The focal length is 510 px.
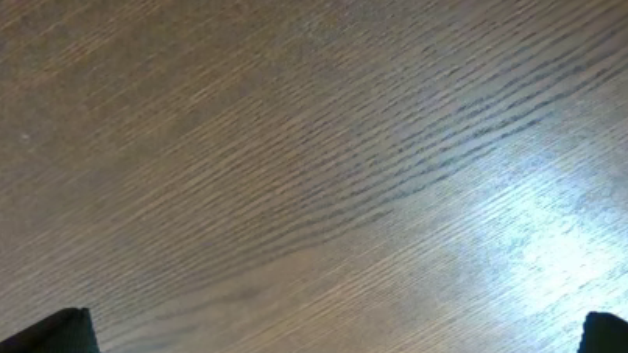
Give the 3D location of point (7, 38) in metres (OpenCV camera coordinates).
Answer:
(-0.123, -0.056, 0.202)

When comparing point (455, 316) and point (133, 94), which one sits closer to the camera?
point (133, 94)

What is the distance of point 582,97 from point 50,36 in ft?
0.773

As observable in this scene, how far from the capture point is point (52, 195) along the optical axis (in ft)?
0.748

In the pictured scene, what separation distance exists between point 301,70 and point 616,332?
0.531ft

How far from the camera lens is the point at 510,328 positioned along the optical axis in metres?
0.279

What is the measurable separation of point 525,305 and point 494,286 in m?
0.024

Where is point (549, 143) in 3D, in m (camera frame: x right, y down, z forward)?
(0.114, -0.016, 0.240)

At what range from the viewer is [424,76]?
22.3 centimetres

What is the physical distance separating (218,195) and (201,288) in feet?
0.166

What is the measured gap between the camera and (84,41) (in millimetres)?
205

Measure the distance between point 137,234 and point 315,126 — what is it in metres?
0.097

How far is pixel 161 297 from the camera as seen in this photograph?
0.252 metres

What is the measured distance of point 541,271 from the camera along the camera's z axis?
267 mm

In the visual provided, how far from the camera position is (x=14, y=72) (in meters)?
0.208

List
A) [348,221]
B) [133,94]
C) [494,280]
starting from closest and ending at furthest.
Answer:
[133,94], [348,221], [494,280]

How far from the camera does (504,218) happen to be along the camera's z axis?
0.830 ft

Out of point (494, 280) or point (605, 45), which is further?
point (494, 280)

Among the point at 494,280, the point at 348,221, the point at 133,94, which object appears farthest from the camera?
the point at 494,280

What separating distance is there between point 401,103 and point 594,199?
117 millimetres

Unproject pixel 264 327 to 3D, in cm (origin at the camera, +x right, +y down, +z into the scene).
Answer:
(-2.5, 7.7, 26.4)

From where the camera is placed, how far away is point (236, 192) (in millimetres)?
235

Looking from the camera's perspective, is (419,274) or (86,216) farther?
(419,274)
